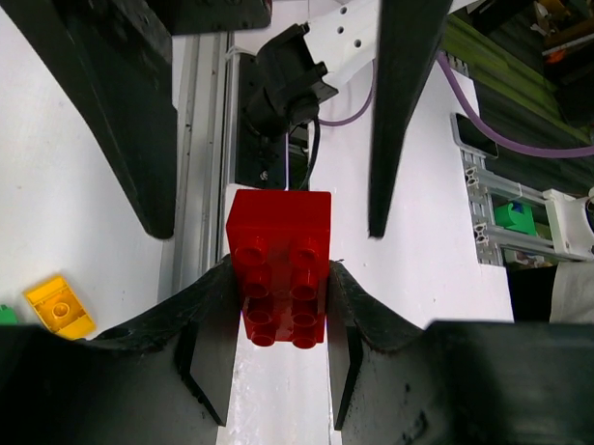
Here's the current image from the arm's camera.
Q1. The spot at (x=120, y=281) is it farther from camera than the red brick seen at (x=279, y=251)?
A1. yes

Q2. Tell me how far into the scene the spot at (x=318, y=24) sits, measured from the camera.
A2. 14.9 inches

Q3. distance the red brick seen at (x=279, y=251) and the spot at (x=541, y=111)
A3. 154.6 inches

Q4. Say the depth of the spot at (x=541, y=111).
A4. 128.7 inches

